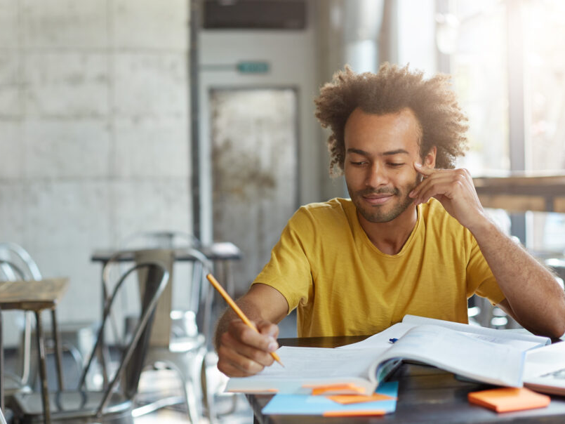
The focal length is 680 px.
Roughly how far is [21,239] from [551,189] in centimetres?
368

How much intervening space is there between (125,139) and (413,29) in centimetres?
236

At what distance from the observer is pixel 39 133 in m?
4.91

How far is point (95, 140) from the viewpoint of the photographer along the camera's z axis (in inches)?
196

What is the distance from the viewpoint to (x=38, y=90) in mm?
4896

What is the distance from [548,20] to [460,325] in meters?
3.16

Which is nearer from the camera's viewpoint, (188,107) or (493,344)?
(493,344)

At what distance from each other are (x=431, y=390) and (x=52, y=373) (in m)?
4.00

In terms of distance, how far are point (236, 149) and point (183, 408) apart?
392 cm

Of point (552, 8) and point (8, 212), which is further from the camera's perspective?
point (8, 212)

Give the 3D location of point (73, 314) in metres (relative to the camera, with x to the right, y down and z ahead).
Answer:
(-1.55, 0.76, 4.98)

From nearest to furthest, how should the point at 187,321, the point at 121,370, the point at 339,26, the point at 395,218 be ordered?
the point at 395,218 → the point at 121,370 → the point at 187,321 → the point at 339,26

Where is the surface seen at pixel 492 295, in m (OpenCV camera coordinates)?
(0.47, 0.19, 1.51)

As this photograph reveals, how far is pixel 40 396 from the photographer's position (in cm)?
217

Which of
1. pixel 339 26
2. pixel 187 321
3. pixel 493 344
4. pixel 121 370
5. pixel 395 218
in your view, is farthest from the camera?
pixel 339 26

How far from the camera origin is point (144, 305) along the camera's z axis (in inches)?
92.8

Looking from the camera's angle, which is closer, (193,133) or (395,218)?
(395,218)

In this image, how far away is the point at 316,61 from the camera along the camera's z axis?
23.0ft

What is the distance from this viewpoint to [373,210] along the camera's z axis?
148cm

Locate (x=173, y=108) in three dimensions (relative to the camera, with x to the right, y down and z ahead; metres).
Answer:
(-0.82, -0.78, 5.06)

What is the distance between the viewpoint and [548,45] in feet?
12.9

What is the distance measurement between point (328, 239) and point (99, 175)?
3.75 metres

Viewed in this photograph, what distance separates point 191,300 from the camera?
3.92m
